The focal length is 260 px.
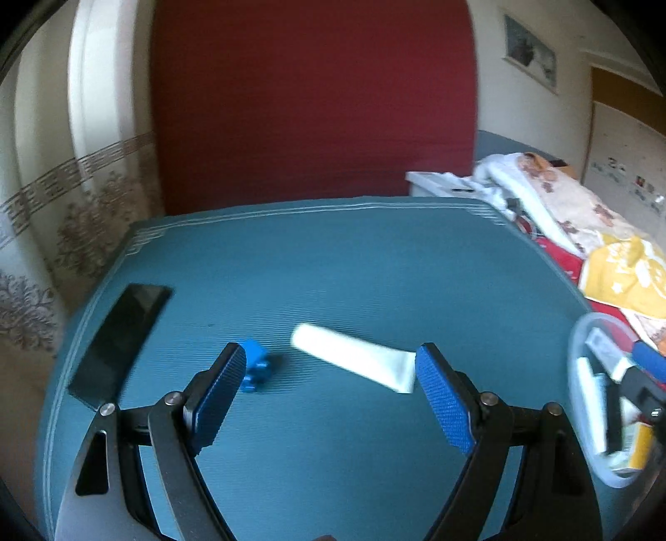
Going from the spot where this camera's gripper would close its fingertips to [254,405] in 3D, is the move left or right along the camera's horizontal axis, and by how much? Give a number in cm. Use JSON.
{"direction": "left", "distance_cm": 5.4}

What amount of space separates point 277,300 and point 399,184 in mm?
1166

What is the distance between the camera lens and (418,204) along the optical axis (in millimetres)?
443

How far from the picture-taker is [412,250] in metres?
0.326

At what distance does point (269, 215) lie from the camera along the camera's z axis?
1.287 feet

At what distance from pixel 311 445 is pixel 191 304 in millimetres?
185

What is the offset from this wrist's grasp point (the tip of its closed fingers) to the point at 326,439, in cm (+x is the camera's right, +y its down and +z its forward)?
(-0.1, 7.5, 2.0)

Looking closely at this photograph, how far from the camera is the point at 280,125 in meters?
0.912

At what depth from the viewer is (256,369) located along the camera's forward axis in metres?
0.170

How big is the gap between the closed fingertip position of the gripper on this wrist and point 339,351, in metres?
0.067

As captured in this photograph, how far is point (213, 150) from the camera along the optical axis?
2.905ft

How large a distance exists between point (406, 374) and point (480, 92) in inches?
78.92

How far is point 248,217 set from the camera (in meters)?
0.391

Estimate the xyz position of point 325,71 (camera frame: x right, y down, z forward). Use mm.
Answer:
(-9, -884, 827)

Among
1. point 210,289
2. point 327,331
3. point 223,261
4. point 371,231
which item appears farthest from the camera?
point 371,231

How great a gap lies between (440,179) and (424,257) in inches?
36.96

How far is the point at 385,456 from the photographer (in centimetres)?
14.0

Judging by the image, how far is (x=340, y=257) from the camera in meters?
0.311

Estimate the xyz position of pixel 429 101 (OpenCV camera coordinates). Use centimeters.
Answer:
(52.6, -91.9, 101.5)

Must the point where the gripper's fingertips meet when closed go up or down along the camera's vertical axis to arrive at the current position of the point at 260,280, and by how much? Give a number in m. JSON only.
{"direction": "up", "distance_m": 0.034}

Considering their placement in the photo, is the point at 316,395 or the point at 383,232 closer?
the point at 316,395

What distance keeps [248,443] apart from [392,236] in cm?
30.5

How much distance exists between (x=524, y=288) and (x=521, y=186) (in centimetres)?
123.9

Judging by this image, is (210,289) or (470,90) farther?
(470,90)

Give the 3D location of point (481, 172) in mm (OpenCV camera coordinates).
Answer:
(949, -660, 1276)

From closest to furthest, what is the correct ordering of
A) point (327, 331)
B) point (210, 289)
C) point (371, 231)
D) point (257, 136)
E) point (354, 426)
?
1. point (354, 426)
2. point (327, 331)
3. point (210, 289)
4. point (371, 231)
5. point (257, 136)

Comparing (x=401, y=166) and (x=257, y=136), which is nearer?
(x=257, y=136)
